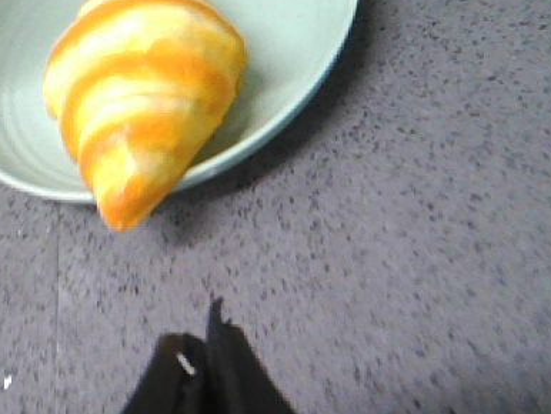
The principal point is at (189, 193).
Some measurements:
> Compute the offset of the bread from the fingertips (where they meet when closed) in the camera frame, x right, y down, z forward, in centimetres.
-1.9, -7.6, 13.4
